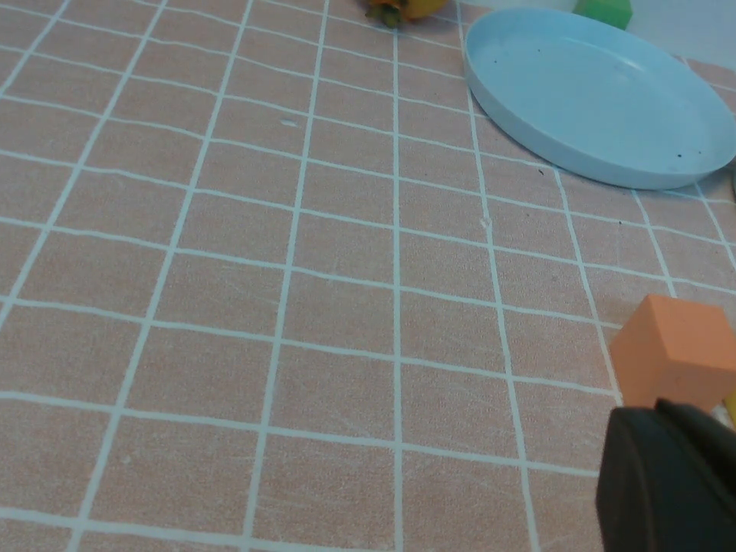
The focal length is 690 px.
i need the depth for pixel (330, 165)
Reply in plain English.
About 0.338 m.
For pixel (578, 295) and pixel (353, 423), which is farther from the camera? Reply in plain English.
My answer is pixel (578, 295).
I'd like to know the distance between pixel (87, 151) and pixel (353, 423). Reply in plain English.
They're about 0.164 m apart.
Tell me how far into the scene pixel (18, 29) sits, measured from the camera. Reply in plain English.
The camera is 0.348 m from pixel (18, 29).
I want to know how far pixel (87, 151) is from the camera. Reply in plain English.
Its depth is about 0.297 m.
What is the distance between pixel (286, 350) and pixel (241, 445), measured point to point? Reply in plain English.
Roughly 0.042 m in a straight line.
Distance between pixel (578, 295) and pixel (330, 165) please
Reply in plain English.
Looks like 0.133 m.
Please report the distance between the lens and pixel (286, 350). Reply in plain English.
0.250 m, roughly.
